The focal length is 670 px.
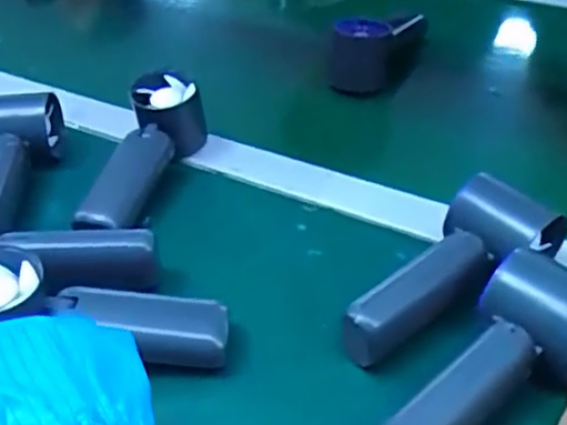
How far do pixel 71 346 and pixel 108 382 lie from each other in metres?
0.024

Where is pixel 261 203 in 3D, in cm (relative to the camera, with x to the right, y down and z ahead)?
(-1.6, -0.7, 48.9)

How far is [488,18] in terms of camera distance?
0.937 metres

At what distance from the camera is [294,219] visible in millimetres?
474

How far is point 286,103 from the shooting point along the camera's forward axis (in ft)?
4.109

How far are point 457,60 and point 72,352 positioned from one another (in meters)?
0.864

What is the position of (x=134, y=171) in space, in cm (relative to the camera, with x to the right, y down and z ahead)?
(-10.9, -3.0, 48.8)

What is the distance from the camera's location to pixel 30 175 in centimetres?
50.9

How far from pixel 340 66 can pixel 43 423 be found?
1.623ft

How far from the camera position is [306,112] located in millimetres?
1243

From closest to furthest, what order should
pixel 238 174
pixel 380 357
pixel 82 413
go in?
pixel 82 413
pixel 380 357
pixel 238 174

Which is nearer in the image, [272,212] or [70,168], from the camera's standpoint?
[272,212]

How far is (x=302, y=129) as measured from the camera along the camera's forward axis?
1274 millimetres

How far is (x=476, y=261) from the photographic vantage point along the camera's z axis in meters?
0.392

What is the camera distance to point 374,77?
0.632 m

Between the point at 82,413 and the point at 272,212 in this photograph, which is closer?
the point at 82,413

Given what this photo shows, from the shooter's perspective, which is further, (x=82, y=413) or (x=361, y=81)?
(x=361, y=81)

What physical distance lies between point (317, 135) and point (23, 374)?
1070 millimetres

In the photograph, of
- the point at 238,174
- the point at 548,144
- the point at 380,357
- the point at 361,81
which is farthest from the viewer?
the point at 548,144

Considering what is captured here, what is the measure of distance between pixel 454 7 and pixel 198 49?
58.3 centimetres

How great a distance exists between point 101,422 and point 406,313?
0.200 metres

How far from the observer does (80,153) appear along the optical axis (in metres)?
0.552

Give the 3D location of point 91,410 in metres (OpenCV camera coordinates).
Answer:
(-0.063, 0.064, 0.220)
